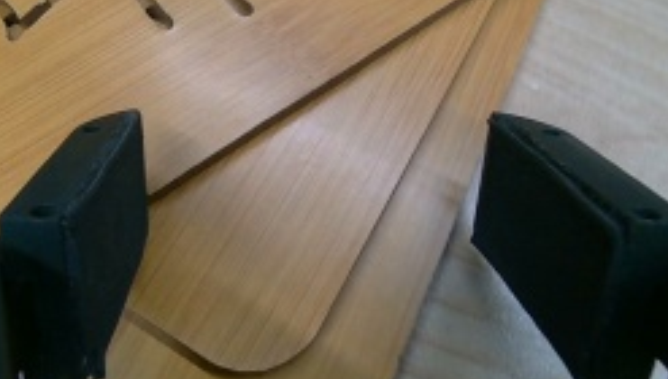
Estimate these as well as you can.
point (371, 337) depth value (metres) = 0.10
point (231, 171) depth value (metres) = 0.11
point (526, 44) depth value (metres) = 0.13
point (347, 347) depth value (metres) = 0.10
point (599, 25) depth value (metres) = 0.13
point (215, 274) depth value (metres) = 0.10
